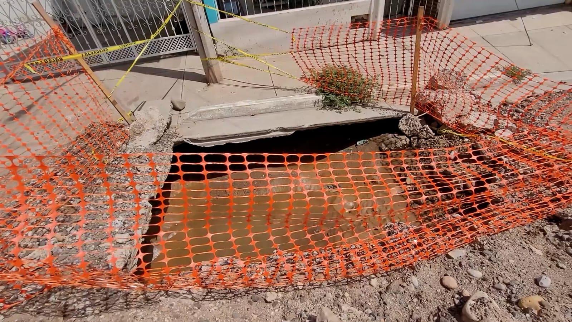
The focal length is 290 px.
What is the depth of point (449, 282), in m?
2.793
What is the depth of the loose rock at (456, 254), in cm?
302.1
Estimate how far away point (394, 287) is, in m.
2.844
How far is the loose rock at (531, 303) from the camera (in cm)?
248.6
